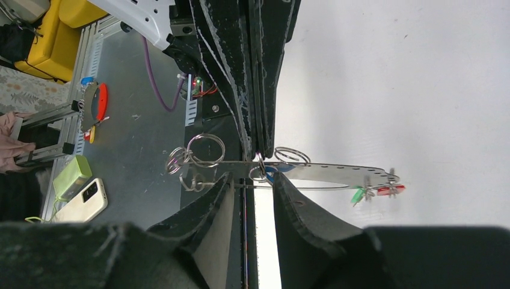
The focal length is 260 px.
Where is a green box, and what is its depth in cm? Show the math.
Pixel: (75, 174)
Edges: (55, 198), (87, 161)
Size in pixels = √((87 − 55)² + (198 − 161)²) = 49 px
Physical size ≈ 11.5 cm
Depth = focal length × physical size ÷ size in pixels = 260 × 11.5 ÷ 49 = 61.0 cm
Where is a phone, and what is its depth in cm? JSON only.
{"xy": [87, 204], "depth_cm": 59.2}
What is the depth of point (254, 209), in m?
0.430
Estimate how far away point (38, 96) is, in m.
1.987
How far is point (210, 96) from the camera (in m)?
0.527
